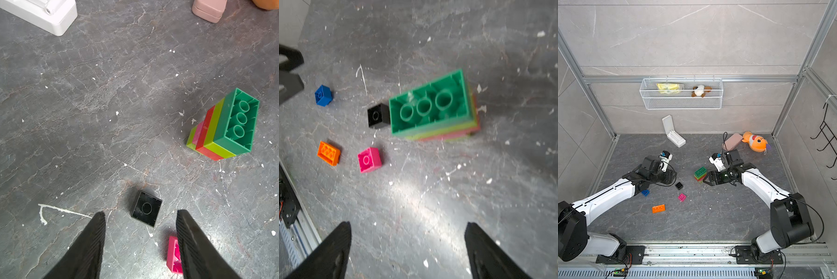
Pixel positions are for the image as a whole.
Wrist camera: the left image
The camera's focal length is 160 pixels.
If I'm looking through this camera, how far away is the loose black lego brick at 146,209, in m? 0.201 m, roughly.
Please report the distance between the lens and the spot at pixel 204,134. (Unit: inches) It's about 8.2 in away.
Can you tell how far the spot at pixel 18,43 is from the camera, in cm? About 25.1 cm from the camera.
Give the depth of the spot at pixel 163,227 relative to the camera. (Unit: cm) It's roughly 21.8 cm from the lens.
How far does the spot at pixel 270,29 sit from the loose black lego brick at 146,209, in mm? Roughly 513 mm.
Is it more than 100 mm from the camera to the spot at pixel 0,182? Yes.
